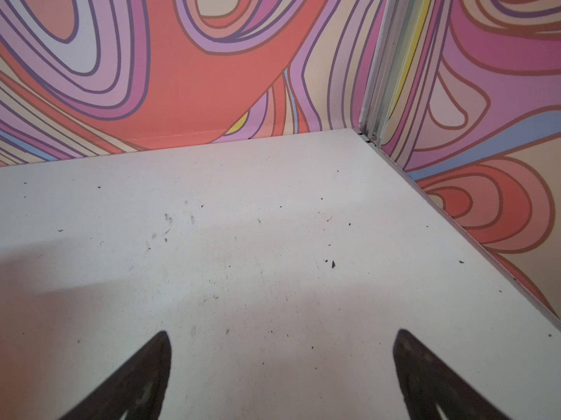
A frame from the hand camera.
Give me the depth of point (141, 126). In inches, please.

Roughly 14.8 inches.

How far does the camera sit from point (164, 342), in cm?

Roughly 8.8 centimetres.

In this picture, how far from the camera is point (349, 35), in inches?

Roughly 14.5 inches.

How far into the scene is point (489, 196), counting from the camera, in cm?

Roughly 28.1 centimetres.

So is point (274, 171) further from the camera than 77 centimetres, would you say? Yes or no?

No.

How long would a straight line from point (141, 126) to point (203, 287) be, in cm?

Roughly 30.0 centimetres.

